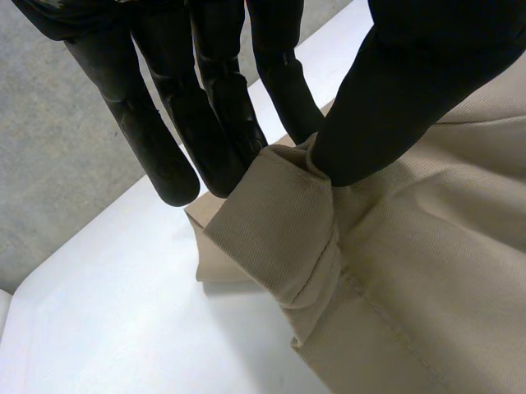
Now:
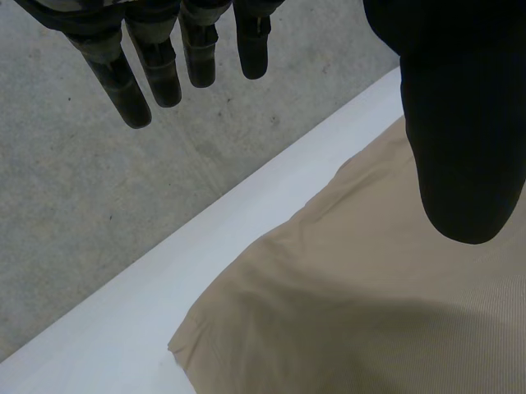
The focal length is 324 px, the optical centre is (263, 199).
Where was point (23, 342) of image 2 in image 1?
[53, 249]
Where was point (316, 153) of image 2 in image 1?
[316, 65]
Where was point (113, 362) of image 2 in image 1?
[153, 257]
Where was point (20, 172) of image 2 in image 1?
[19, 89]
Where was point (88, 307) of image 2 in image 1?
[108, 217]
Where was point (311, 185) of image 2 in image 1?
[315, 98]
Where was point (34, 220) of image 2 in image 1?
[42, 138]
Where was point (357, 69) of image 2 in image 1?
out of view
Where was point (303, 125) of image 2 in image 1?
[300, 33]
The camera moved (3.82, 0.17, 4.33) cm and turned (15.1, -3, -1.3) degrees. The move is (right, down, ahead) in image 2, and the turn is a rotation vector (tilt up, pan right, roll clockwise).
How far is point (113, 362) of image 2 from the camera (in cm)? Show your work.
Same point in image 1: (153, 257)
Lens distortion: small
Corrected for the turn = (153, 257) rotated by (-15.1, 3, 1.3) degrees = (161, 347)
Disparity in x = 161 − 113 = 48 px
Pixels from centre = 161 − 263 = -102 px
Depth = (focal length × move right − pixels from centre × move ahead) ÷ disparity = (324 × 3.82 − (-102) × 4.33) ÷ 48 = (1237.68 − (-441.66)) ÷ 48 = 1679.34 ÷ 48 = 35.0 cm
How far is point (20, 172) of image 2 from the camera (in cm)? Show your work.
Same point in image 1: (19, 89)
Lens distortion: small
Corrected for the turn = (19, 89) rotated by (-15.1, 3, 1.3) degrees = (58, 176)
Disparity in x = 58 − 20 = 38 px
Pixels from centre = 58 − 263 = -205 px
Depth = (focal length × move right − pixels from centre × move ahead) ÷ disparity = (324 × 3.82 − (-205) × 4.33) ÷ 38 = (1237.68 − (-887.65)) ÷ 38 = 2125.33 ÷ 38 = 55.9 cm
